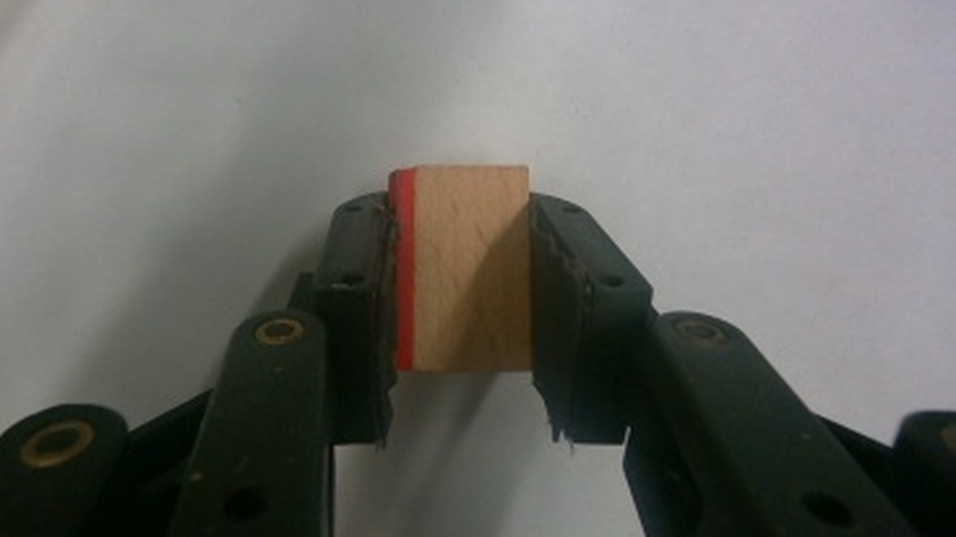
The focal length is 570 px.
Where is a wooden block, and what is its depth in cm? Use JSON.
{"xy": [464, 269], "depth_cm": 8.7}
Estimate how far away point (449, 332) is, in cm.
8.6
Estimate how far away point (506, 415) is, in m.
0.111
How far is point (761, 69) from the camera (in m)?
0.125
